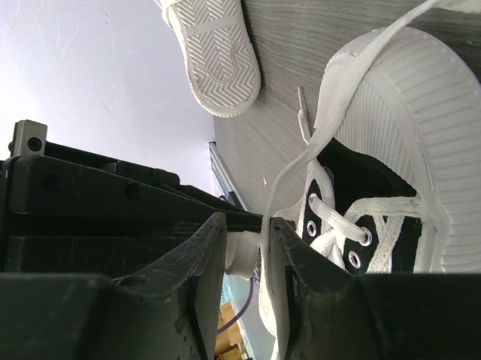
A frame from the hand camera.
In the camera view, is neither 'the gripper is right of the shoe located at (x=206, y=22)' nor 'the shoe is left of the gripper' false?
Yes

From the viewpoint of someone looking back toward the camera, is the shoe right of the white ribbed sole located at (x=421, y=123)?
Yes

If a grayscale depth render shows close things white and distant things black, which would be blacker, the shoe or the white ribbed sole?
The shoe

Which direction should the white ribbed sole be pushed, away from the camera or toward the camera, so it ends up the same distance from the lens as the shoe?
Away from the camera

